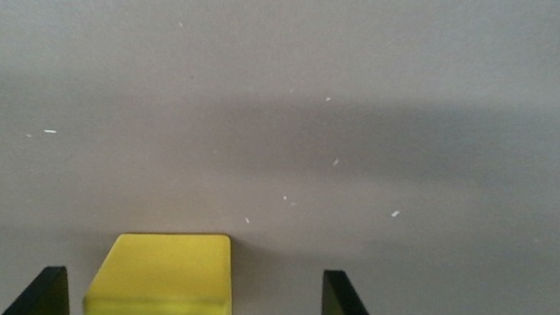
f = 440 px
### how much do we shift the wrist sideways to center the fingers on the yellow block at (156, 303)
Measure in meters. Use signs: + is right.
-0.013

